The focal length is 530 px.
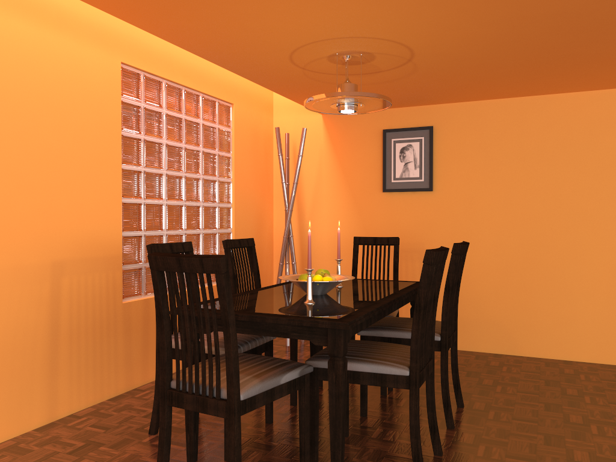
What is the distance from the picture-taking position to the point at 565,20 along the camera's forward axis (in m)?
2.17

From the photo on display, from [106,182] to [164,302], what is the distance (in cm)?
126

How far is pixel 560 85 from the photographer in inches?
126

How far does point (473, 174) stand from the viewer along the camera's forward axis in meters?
3.65

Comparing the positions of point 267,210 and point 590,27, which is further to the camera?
point 267,210

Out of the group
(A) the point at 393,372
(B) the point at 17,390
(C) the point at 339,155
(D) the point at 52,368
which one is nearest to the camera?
(A) the point at 393,372

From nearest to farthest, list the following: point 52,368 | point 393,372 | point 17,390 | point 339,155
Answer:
point 393,372
point 17,390
point 52,368
point 339,155

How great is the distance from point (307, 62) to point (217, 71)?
3.30 feet

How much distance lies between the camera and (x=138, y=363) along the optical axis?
9.43ft

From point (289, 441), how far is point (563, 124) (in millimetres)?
2619

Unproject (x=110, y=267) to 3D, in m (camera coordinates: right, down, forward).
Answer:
(-0.99, 0.19, 2.69)

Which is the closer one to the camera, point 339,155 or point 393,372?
point 393,372

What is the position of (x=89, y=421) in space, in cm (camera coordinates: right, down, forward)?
(-98, 85, 239)

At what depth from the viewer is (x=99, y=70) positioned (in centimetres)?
261

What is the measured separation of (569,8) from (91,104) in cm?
213

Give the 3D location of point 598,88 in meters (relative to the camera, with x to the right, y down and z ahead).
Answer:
(1.79, -0.88, 3.28)

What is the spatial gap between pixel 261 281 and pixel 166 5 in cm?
245

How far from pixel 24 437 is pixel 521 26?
8.83ft

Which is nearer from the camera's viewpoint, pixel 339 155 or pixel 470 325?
pixel 470 325

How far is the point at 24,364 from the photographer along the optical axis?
2.25m

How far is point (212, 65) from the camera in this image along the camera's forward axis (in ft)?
11.5

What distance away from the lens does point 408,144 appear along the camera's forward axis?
150 inches

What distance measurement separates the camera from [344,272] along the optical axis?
4.04 meters
